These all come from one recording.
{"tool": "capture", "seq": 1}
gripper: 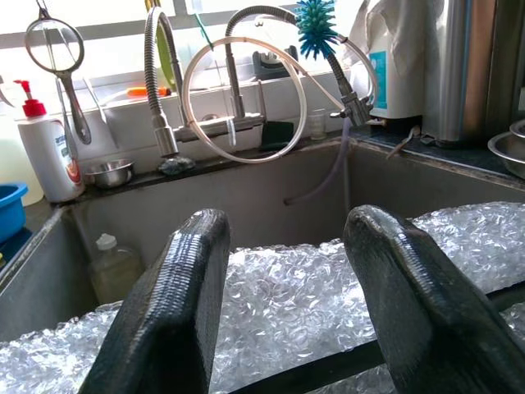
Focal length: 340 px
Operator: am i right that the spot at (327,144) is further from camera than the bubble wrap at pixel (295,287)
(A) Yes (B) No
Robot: A
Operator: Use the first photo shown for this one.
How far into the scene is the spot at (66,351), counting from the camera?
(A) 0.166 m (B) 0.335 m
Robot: A
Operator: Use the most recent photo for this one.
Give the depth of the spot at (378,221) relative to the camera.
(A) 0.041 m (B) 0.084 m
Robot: B
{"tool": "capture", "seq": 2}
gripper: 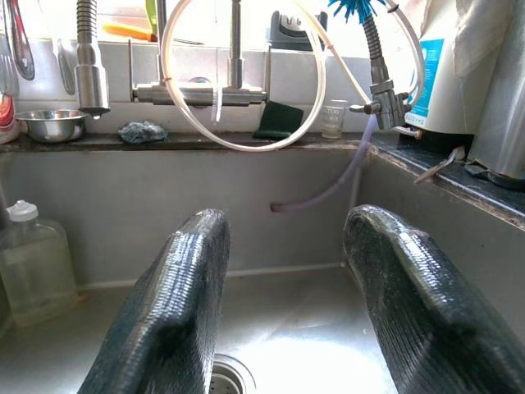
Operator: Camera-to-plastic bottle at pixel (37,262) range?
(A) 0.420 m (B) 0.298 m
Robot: A
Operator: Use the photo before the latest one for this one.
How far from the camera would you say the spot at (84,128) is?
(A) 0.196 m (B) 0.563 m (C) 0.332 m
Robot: B
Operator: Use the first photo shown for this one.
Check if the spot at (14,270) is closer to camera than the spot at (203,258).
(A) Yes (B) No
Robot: B
